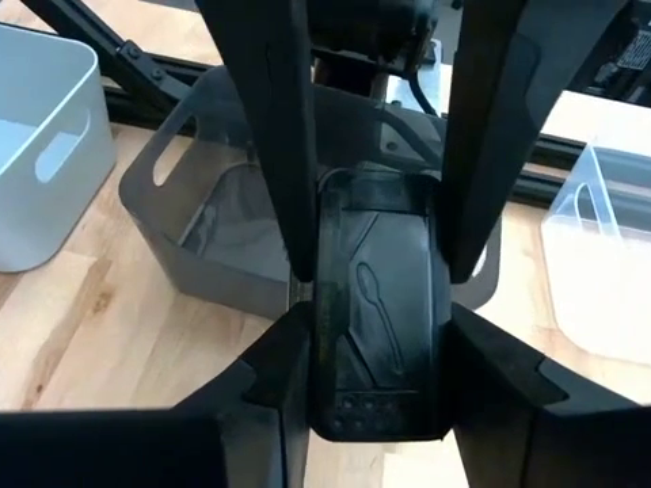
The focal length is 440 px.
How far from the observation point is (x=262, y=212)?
32.3 cm

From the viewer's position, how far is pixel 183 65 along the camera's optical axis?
1.263 feet

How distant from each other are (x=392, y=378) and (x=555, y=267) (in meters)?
0.287

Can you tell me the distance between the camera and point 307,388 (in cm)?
8.6

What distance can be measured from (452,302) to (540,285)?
247mm

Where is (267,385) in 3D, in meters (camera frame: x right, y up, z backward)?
(-0.009, -0.021, -0.065)

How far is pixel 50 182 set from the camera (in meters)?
0.257

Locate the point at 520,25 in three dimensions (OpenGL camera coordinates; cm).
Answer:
(3.3, 3.7, -7.3)

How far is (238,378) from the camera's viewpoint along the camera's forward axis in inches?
2.67

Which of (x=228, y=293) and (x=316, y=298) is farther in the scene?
(x=228, y=293)

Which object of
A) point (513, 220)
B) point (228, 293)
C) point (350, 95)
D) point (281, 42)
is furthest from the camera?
point (513, 220)

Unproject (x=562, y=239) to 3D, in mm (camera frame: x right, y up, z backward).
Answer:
(188, 4, -343)

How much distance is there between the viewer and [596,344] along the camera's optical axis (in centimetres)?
29.0

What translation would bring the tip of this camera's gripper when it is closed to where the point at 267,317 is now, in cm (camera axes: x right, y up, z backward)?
(-4.8, -2.7, -16.3)

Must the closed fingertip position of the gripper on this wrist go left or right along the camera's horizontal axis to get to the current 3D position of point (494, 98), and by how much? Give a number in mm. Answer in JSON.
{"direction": "right", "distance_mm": 18}

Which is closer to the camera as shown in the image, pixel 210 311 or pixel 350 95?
pixel 210 311

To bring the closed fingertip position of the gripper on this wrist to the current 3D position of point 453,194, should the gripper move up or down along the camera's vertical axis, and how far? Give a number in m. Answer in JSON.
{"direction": "up", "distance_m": 0.030}

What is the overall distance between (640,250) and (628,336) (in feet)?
0.293

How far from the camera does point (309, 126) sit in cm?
8.8

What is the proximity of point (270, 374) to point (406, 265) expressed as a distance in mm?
39

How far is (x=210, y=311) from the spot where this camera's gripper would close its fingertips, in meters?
0.186

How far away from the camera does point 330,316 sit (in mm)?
90

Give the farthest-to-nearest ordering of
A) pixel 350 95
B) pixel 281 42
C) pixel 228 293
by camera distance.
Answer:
pixel 350 95, pixel 228 293, pixel 281 42

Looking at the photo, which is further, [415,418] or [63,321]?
[63,321]

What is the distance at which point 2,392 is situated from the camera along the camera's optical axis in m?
0.233

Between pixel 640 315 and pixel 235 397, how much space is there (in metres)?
0.346

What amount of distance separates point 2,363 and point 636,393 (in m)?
0.378
